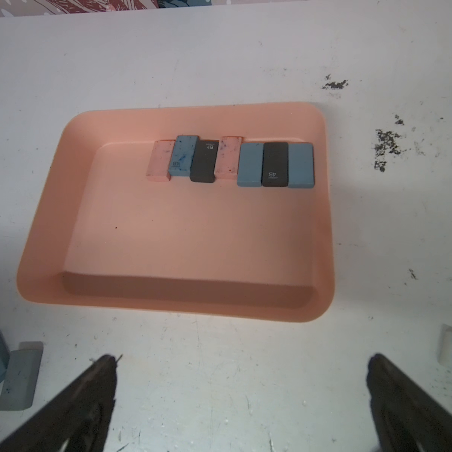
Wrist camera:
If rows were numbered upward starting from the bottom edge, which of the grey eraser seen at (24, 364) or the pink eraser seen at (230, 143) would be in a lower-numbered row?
the grey eraser

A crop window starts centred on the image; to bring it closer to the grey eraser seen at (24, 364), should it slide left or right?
left

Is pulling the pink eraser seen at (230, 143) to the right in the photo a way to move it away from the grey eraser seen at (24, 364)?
yes

